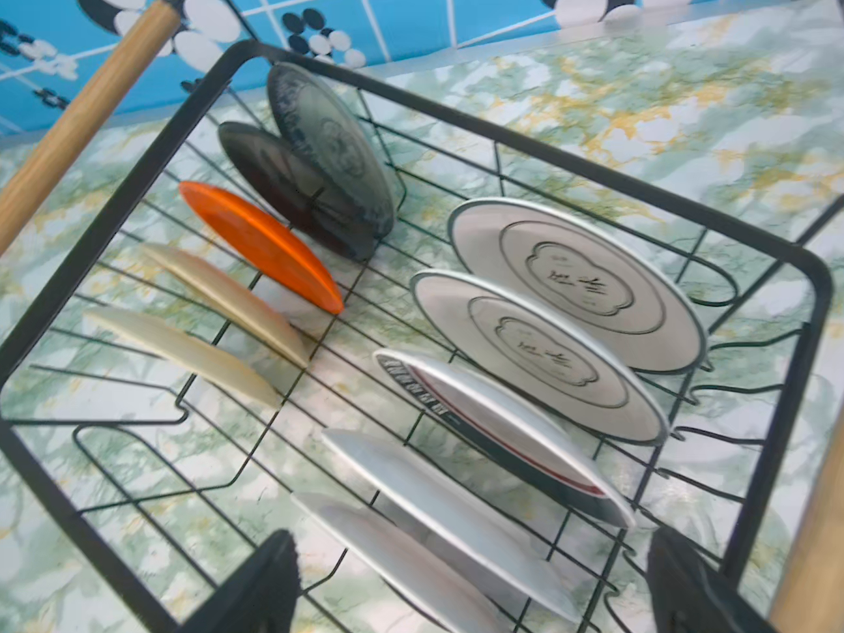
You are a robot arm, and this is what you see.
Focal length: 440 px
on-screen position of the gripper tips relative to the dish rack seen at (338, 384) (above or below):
below
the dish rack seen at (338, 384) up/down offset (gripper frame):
150mm down
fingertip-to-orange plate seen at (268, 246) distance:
283mm
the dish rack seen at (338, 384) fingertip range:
323mm
